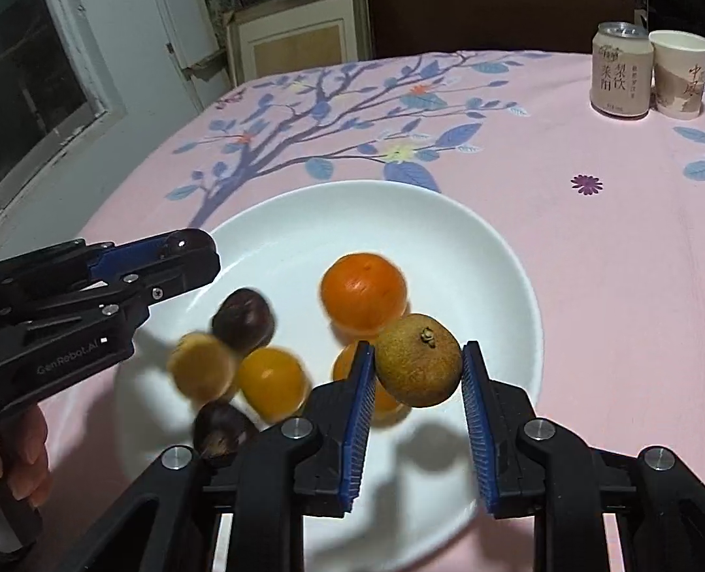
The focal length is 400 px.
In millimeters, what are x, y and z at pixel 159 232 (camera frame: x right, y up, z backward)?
(-206, 52, -390)

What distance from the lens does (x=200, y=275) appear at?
0.185 metres

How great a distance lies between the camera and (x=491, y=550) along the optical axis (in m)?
0.143

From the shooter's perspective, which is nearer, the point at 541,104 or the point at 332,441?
the point at 332,441

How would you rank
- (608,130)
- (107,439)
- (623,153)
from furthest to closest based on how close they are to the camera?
(608,130) > (623,153) > (107,439)

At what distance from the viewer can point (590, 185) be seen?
0.264 m

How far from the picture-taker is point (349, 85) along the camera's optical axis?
509mm

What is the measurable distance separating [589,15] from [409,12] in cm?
56.0

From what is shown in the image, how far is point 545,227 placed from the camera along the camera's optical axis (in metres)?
0.251

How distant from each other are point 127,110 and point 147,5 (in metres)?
0.403

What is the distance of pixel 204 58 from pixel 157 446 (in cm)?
162.3

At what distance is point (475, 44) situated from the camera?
3.387ft

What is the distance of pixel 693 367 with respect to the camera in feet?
0.506

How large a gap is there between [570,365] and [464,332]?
0.060 meters

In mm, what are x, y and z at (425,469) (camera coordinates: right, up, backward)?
(30, -85, -169)

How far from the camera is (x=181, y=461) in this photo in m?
0.070

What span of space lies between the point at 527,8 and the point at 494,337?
1158mm

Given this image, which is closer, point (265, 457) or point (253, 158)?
point (265, 457)

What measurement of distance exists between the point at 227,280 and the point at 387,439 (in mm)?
168

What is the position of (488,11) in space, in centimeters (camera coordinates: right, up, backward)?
(37.7, 82.0, -94.5)

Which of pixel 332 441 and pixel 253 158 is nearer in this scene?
pixel 332 441

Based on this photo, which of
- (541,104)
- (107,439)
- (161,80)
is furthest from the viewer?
(161,80)

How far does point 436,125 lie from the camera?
1.237 feet
